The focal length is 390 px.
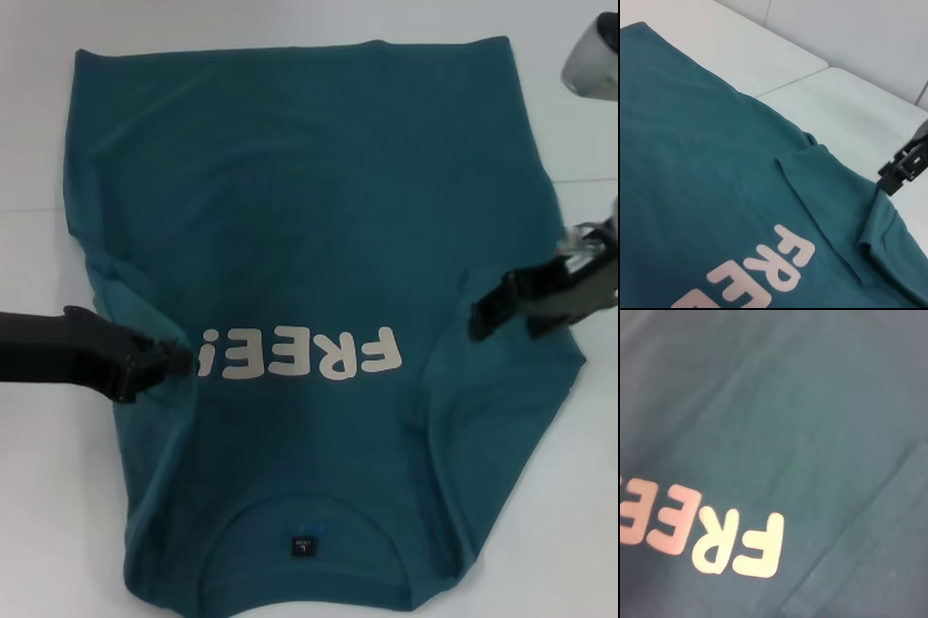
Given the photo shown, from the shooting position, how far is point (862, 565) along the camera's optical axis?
0.264 m

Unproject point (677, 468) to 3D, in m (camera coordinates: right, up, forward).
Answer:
(-0.083, -0.004, 0.335)

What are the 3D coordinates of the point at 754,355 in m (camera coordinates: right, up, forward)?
(-0.017, 0.097, 0.348)

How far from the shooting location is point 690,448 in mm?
338

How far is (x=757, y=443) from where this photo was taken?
319 millimetres

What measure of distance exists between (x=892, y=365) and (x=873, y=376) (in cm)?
1.6

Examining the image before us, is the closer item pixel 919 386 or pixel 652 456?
pixel 919 386

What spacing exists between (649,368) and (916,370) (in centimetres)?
24.5

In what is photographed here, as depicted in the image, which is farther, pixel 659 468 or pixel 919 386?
pixel 659 468

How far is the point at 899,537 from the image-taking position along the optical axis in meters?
0.263

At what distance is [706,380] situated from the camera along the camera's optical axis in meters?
0.357

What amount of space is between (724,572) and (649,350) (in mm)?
235

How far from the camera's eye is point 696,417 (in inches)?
13.64

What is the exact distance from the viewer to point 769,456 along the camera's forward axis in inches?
12.29

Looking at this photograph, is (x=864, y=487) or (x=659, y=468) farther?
(x=659, y=468)

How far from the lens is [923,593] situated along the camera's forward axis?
0.816ft

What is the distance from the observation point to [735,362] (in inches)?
13.89

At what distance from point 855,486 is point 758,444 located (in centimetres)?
8.6

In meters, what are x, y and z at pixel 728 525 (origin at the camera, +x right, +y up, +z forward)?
(-0.036, -0.048, 0.304)

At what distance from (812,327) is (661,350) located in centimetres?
15.2
